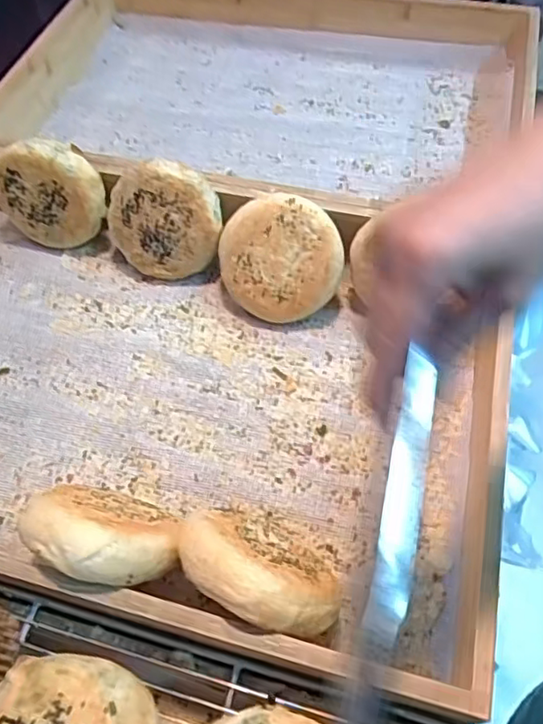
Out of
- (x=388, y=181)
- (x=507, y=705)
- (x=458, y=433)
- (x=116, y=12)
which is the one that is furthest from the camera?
(x=507, y=705)

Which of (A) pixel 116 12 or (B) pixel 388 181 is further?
(A) pixel 116 12

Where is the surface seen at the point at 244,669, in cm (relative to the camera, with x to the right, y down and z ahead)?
(-1.8, 20.3, 40.3)

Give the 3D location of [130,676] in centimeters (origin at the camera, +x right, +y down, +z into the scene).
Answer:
(-8.7, 19.3, 37.4)

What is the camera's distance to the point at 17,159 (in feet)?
2.00

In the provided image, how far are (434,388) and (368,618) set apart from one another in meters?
0.25

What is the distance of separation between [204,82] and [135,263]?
0.38m

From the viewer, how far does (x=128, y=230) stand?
62.3cm

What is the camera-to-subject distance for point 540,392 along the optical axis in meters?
1.50

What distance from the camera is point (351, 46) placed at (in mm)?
883

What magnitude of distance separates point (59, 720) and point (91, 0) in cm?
92.8

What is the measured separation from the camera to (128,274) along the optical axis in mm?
656

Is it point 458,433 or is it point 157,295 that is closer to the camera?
point 458,433

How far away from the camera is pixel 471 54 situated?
32.21 inches

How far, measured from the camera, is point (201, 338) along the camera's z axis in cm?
60.5

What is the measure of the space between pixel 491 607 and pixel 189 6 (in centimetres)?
94.3

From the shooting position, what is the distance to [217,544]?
0.39 meters

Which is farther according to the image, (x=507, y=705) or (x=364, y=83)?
(x=507, y=705)

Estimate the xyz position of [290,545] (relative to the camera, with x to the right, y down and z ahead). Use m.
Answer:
(0.014, 0.133, 0.442)

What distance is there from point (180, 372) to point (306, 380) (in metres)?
0.12

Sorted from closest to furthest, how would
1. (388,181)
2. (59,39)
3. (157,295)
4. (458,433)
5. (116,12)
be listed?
(458,433) → (157,295) → (388,181) → (59,39) → (116,12)

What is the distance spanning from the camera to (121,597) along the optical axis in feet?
1.28

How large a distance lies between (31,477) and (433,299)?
1.339 ft
